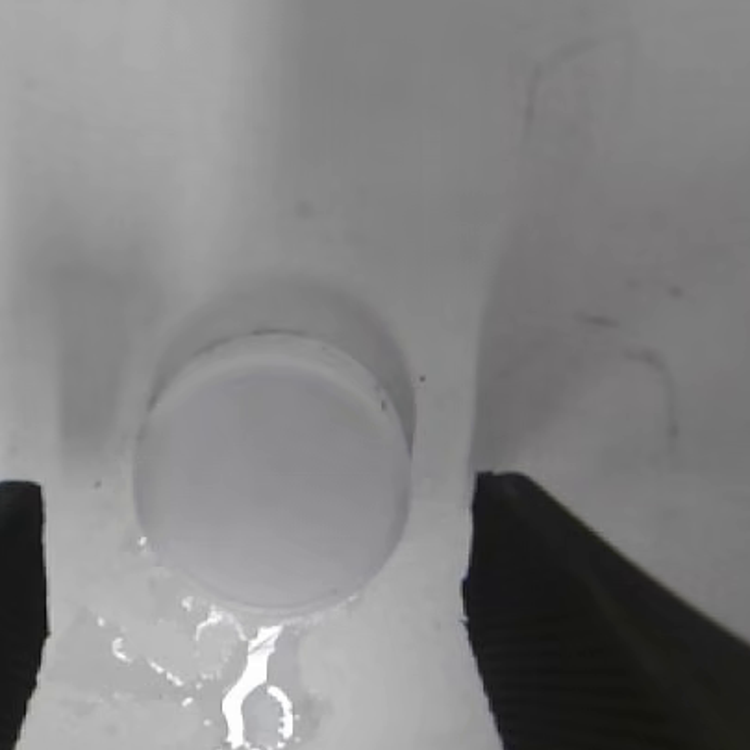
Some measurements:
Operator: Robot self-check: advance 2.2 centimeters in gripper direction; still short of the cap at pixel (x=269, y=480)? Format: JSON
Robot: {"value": false}
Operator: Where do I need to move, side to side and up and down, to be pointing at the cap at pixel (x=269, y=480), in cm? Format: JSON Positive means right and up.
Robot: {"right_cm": 0.2, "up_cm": 0.4}
